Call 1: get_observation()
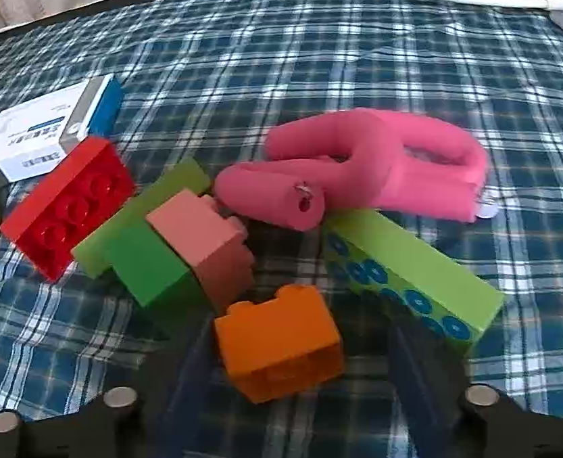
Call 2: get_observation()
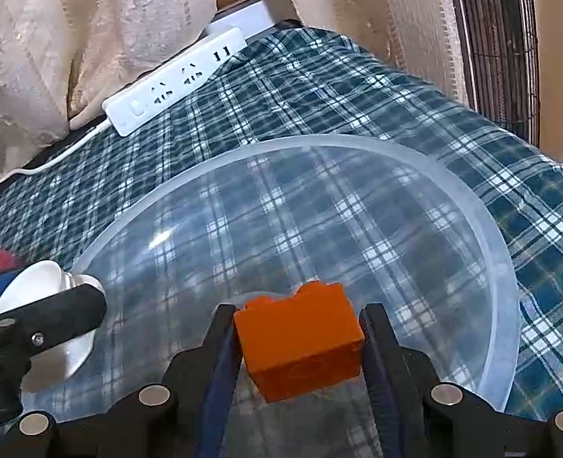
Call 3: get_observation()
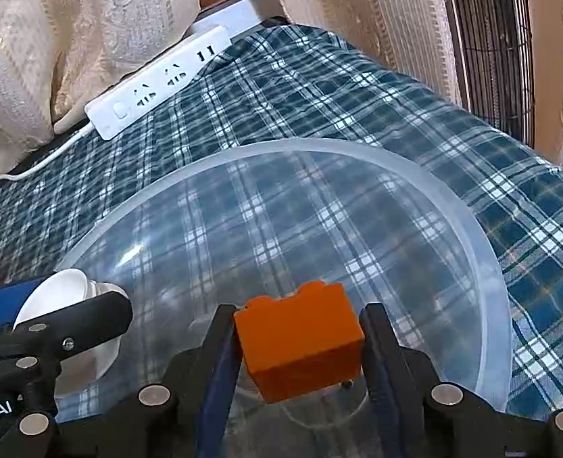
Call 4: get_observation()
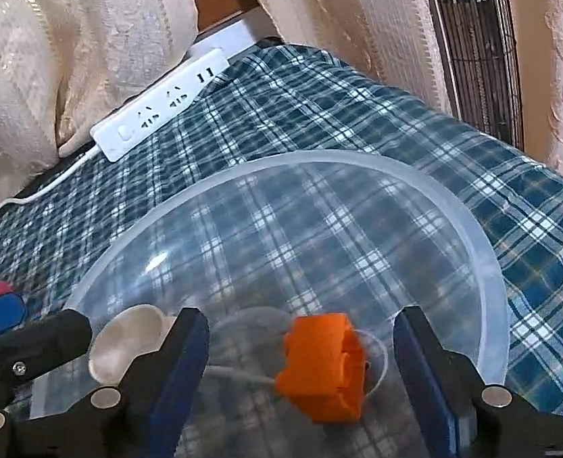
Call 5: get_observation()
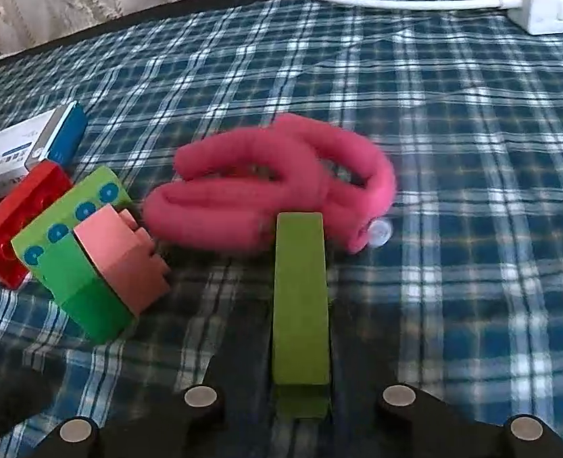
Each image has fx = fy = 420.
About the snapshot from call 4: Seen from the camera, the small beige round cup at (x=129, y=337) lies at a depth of 0.199 metres.
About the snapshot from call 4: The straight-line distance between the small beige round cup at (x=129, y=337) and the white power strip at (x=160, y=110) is 0.332 metres.
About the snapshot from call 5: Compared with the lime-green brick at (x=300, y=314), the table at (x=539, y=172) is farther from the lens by 0.053 metres.
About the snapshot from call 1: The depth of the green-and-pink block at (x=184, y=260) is 0.131 metres.
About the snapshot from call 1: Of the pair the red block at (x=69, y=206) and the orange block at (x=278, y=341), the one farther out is the red block.
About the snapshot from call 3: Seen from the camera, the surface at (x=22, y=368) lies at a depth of 0.096 metres.
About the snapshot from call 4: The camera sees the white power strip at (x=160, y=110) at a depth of 0.461 metres.
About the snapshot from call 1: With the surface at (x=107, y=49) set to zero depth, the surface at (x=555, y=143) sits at -0.134 metres.
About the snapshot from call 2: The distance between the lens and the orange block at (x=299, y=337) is 0.106 metres.
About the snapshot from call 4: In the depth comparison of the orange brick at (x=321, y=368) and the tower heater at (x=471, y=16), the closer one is the orange brick.
